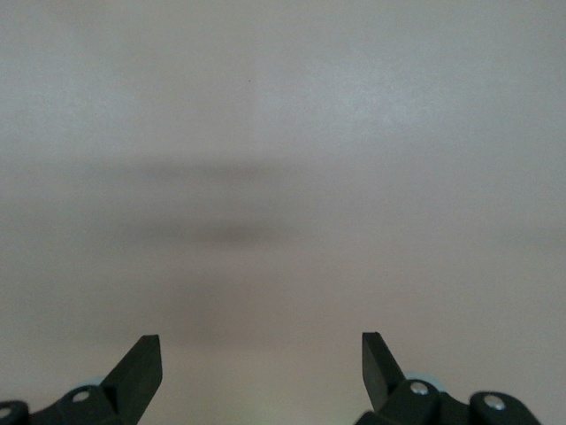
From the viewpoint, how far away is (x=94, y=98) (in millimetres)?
532

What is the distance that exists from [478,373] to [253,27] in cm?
68.0

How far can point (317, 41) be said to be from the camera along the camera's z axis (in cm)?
49.3

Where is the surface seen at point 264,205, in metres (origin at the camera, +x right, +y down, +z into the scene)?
(-0.033, -0.013, 0.555)

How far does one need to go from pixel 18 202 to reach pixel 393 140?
63.0 cm

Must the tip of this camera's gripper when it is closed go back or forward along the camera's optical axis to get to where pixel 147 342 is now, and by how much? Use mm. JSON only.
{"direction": "back", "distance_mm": 21}

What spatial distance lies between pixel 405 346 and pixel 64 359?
2.074ft

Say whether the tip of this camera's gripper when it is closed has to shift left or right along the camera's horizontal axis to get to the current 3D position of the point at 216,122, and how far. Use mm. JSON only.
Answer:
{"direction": "left", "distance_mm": 96}

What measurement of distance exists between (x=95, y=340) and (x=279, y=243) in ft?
1.285

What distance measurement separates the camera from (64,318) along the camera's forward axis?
2.038ft

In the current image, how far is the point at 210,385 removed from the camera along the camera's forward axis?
63.7cm

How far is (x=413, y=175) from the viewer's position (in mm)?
529

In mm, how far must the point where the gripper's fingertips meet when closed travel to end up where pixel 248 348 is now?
488

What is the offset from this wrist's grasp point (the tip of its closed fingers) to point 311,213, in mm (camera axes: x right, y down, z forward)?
(53, -60, 390)

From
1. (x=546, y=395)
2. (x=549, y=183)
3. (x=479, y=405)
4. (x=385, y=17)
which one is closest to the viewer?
(x=479, y=405)

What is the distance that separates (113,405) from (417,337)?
0.578 meters

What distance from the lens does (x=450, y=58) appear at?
0.487 meters

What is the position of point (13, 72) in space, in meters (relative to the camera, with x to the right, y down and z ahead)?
(-0.424, -0.221, 0.531)

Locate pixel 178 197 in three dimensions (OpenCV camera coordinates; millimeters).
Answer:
(-175, -26, 560)

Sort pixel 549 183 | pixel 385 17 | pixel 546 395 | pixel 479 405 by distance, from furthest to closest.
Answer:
1. pixel 546 395
2. pixel 549 183
3. pixel 385 17
4. pixel 479 405

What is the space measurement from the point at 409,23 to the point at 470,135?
0.603 feet

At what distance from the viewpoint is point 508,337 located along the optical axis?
58.0cm

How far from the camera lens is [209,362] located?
2.049ft

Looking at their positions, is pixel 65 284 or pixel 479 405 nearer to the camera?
pixel 479 405

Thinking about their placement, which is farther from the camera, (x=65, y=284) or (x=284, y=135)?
(x=65, y=284)

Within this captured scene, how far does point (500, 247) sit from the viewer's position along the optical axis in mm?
546
